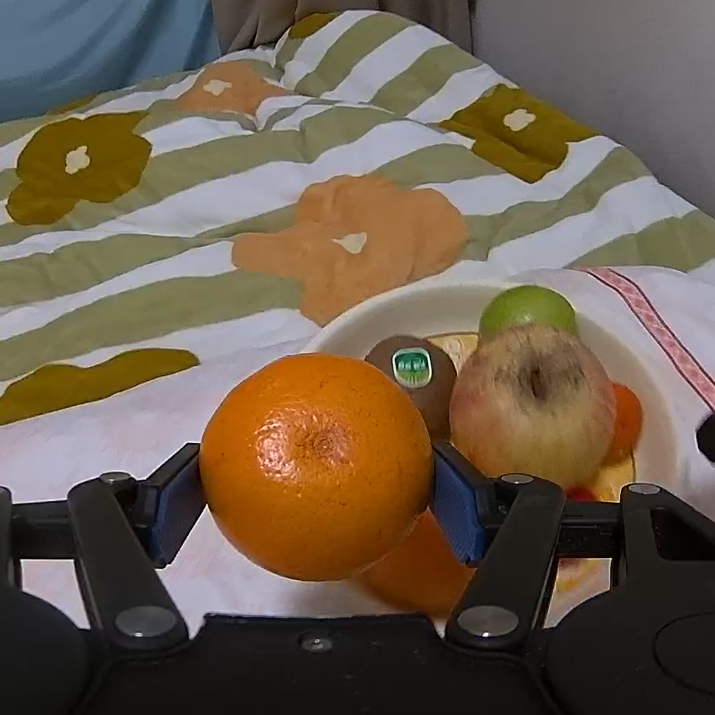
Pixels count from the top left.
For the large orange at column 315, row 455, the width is 5.3 centimetres.
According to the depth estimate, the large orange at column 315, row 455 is 12.1 centimetres from the camera.
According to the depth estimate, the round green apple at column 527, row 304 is 27.7 centimetres from the camera.
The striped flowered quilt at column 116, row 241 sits 72.9 centimetres from the camera.
